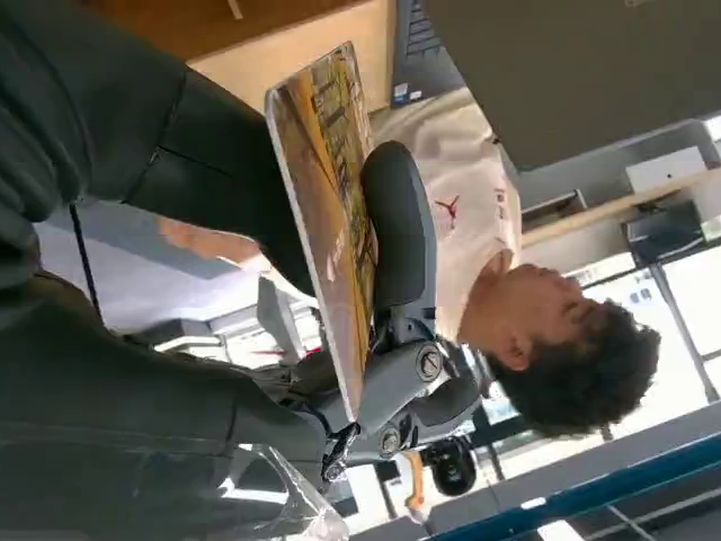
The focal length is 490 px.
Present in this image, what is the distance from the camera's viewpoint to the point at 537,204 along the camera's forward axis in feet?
8.98

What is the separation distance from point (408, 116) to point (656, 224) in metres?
2.36

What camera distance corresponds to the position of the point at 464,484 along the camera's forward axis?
195.3cm

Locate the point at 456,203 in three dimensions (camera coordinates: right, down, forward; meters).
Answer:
(0.168, -0.116, 0.841)

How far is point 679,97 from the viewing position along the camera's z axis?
34.6 cm

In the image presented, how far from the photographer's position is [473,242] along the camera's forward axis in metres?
0.84

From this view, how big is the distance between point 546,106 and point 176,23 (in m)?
0.25

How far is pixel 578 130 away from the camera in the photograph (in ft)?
1.12

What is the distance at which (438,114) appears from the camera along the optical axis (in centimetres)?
79.7

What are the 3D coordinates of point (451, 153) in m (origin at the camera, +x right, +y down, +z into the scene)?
(0.155, -0.199, 0.825)

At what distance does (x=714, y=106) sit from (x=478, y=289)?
51.2 cm

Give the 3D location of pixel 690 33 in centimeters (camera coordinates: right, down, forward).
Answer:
(25.9, -18.6, 37.0)

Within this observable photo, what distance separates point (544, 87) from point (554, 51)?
0.04 m

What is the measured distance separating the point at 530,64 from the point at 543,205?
253.7 cm

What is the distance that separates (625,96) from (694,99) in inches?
1.91

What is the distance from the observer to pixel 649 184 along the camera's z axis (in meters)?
2.44

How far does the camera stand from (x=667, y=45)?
36.7cm

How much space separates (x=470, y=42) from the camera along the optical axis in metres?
0.39
